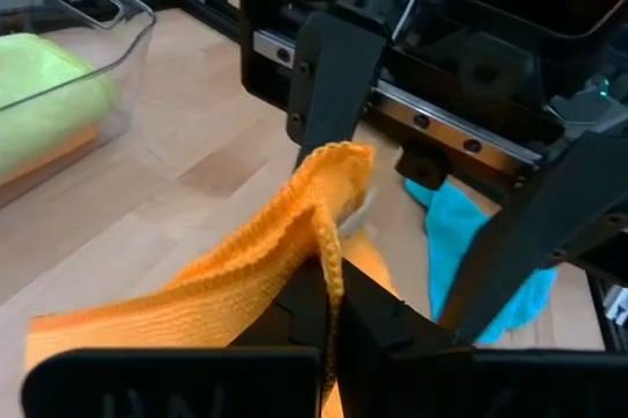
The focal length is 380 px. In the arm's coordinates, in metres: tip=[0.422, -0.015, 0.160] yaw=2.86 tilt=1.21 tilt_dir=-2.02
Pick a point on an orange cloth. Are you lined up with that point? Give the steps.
Orange cloth: pixel (219, 295)
Where the gripper would land if it went straight down: below the picture
Error right in the picture ≈ -0.027 m
Error up in the picture ≈ -0.003 m
Picture right, in the arm's axes = (cos(yaw), sin(yaw)) = (cos(2.86), sin(2.86)) = (-0.961, 0.278)
Picture up, in the arm's axes = (-sin(yaw), cos(yaw)) = (-0.278, -0.961)
Move = error right × picture right + error up × picture up = -0.027 × (-0.961, 0.278) + (-0.003) × (-0.278, -0.961) = (0.027, -0.005) m
Target = tip + move = (0.422, -0.015) + (0.027, -0.005) = (0.449, -0.020) m
Distance to move = √(0.027² + (-0.005)²) = 0.027 m
Lined up (within 0.02 m)? 0.027 ≥ 0.02, so no
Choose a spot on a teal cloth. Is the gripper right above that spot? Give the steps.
Teal cloth: pixel (456, 218)
Where the gripper would land if it went straight down: below the picture
Error right in the picture ≈ 0.234 m
Error up in the picture ≈ 0.231 m
Picture right, in the arm's axes = (cos(yaw), sin(yaw)) = (cos(2.86), sin(2.86)) = (-0.961, 0.278)
Picture up, in the arm's axes = (-sin(yaw), cos(yaw)) = (-0.278, -0.961)
Move = error right × picture right + error up × picture up = 0.234 × (-0.961, 0.278) + 0.231 × (-0.278, -0.961) = (-0.289, -0.157) m
Target = tip + move = (0.422, -0.015) + (-0.289, -0.157) = (0.133, -0.172) m
Distance to move = √((-0.289)² + (-0.157)²) = 0.329 m
Lined up (within 0.02 m)? 0.329 ≥ 0.02, so no
